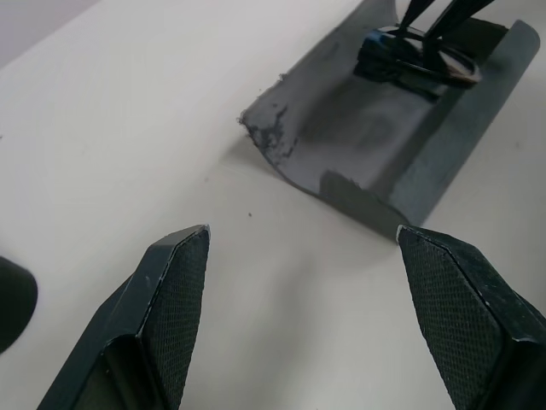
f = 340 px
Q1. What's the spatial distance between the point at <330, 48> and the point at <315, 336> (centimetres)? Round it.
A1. about 16 cm

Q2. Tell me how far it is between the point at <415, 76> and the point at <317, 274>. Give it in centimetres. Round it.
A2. about 13 cm

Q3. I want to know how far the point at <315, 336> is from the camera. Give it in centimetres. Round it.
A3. about 16 cm

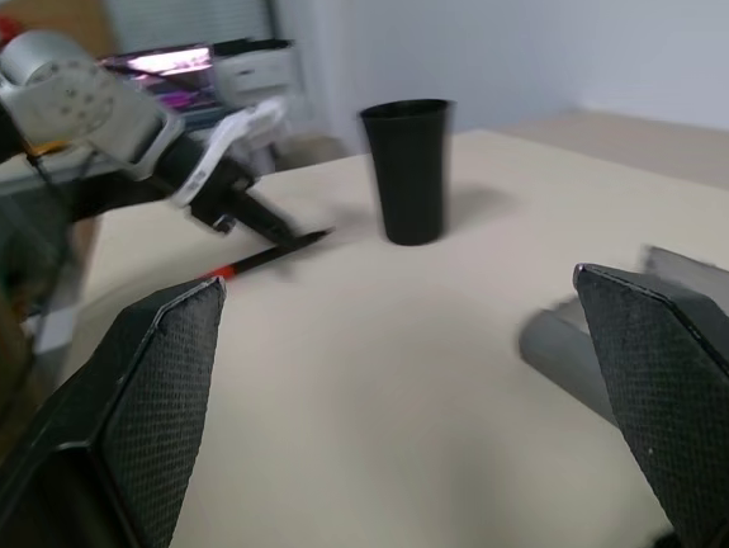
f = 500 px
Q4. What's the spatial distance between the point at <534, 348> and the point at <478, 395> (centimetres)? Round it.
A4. about 5 cm

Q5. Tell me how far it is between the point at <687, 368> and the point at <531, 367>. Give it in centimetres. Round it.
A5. about 23 cm

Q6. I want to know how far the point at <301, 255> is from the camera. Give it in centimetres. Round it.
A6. about 47 cm

